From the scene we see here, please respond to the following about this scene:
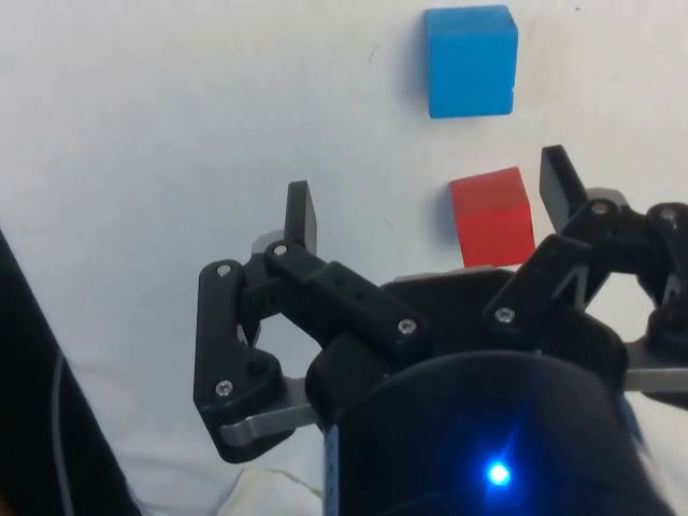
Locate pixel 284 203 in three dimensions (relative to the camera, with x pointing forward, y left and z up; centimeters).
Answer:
(49.5, 4.7, 5.0)

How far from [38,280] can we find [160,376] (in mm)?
140

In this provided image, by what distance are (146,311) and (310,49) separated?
0.28m

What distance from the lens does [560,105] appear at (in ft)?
1.43

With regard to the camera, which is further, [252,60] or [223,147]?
[223,147]

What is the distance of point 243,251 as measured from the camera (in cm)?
52.4

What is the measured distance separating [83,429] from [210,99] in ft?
1.29

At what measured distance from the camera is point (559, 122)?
0.44 m

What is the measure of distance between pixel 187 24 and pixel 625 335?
0.42 metres

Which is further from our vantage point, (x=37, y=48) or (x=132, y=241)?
(x=132, y=241)

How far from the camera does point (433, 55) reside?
372mm

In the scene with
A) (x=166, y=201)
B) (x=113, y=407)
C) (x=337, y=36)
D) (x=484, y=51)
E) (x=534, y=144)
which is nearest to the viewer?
(x=484, y=51)

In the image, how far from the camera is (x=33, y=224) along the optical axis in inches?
20.52

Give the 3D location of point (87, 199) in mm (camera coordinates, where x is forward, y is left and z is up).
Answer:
(504, 198, 54)

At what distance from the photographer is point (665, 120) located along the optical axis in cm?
43.9

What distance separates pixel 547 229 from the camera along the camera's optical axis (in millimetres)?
495

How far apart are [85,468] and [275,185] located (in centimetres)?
42.7

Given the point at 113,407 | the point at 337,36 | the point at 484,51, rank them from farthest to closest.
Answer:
the point at 113,407
the point at 337,36
the point at 484,51

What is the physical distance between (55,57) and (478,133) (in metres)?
0.29

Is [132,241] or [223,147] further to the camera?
[132,241]

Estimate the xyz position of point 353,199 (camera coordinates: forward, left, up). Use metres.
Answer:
(0.489, -0.005, 0.053)

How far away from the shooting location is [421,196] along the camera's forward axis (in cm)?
48.3

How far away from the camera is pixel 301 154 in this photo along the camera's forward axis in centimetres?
46.9
